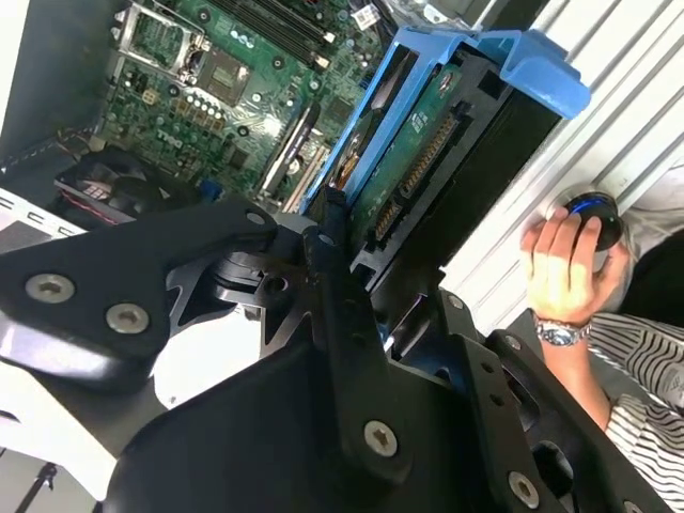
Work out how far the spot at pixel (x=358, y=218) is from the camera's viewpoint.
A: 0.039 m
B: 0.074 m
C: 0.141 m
C
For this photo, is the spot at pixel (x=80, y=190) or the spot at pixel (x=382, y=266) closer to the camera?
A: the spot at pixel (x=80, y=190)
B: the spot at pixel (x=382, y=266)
B
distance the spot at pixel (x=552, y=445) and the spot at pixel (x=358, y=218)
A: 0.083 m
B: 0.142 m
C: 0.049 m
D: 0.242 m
A
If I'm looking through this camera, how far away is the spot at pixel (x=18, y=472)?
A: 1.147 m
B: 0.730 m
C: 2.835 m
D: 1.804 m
A
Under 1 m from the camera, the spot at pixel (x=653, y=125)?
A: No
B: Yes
B
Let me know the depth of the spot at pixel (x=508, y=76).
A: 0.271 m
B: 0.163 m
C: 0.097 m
C
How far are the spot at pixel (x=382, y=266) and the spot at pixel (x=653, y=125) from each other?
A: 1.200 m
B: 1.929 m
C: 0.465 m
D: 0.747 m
C
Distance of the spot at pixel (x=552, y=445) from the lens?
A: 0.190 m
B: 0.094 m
B
